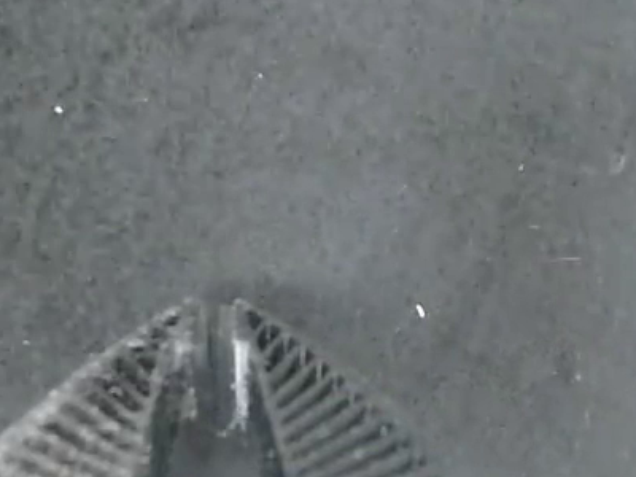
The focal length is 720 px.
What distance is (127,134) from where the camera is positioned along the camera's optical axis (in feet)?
0.40

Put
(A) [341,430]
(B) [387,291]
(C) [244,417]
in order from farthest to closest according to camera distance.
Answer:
(B) [387,291]
(C) [244,417]
(A) [341,430]

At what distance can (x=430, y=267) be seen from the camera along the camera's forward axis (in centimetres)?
14.3

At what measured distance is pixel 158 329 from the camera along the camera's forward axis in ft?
0.37

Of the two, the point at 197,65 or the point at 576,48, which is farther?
the point at 576,48

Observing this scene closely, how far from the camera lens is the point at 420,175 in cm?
14.2

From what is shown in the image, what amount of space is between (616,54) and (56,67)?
11.4 cm

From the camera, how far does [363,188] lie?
138 millimetres

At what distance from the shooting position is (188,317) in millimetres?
119

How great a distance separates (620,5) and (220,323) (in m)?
0.11

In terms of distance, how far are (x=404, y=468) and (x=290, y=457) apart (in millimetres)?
15

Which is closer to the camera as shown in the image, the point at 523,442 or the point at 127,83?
the point at 127,83

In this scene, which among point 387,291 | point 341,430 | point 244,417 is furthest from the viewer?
point 387,291

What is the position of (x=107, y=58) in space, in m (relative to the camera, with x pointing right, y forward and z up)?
(-0.036, 0.121, 0.031)

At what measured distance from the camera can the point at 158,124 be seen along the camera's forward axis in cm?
12.5

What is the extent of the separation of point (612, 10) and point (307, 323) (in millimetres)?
93

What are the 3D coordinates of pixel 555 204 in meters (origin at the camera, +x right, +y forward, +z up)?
(0.049, 0.153, 0.007)

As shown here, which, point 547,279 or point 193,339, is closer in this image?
point 193,339

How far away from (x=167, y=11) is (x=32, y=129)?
0.102 ft

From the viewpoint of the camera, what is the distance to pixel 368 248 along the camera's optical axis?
13.9 centimetres

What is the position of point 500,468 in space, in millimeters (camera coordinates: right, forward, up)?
(36, 149, -46)

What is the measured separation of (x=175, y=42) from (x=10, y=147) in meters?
0.03

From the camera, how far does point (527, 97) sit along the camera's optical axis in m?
0.15
